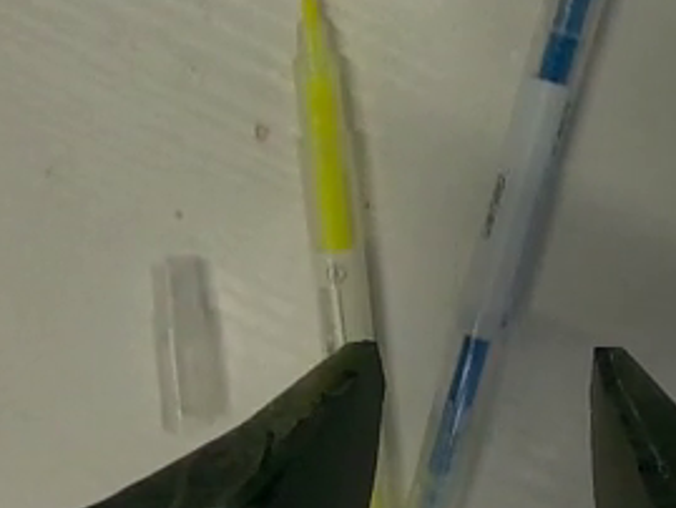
[INFO] measured depth of point (84, 355): 20.3 cm
[INFO] measured depth of point (33, 325): 20.3 cm
[INFO] measured depth of point (672, 59): 16.4 cm
[INFO] measured depth of point (101, 469): 21.0 cm
[INFO] measured depth of point (197, 310): 19.6 cm
[INFO] measured depth of point (141, 162): 18.9 cm
